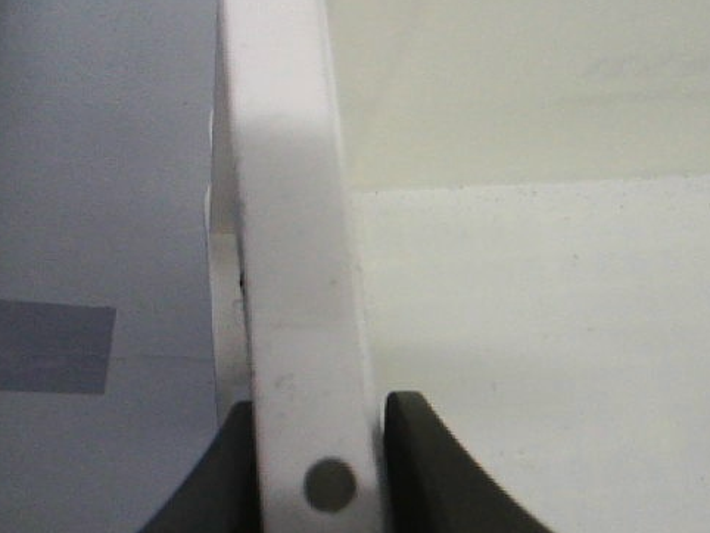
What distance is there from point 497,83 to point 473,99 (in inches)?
1.48

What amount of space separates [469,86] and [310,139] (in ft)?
0.78

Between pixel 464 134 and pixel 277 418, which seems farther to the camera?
pixel 464 134

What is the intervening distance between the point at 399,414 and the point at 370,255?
643 mm

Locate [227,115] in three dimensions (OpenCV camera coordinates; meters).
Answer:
(-0.019, -0.022, 0.108)

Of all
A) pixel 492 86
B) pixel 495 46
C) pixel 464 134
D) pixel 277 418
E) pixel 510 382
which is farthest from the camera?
pixel 510 382

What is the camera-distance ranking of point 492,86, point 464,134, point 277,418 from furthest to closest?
point 464,134 > point 492,86 > point 277,418

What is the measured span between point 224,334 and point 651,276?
49.0cm

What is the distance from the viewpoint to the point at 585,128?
0.51 metres

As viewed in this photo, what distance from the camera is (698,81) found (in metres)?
0.39

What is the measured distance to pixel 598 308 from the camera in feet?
2.67

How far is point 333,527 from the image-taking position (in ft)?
0.28

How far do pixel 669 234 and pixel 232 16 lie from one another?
2.856 ft

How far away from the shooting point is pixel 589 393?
70.4 centimetres

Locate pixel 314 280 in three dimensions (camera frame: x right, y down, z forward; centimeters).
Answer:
(-0.5, 0.2, 9.6)

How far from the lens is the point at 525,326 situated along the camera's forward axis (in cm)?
75.3

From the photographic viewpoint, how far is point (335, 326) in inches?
3.66

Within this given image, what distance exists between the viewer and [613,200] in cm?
86.5

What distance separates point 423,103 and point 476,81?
5.5 cm

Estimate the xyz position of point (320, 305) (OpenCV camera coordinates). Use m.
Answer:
(-0.004, 0.005, 0.094)

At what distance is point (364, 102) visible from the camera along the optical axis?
1.139ft

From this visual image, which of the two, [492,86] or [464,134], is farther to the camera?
[464,134]

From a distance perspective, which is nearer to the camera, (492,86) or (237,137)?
(237,137)
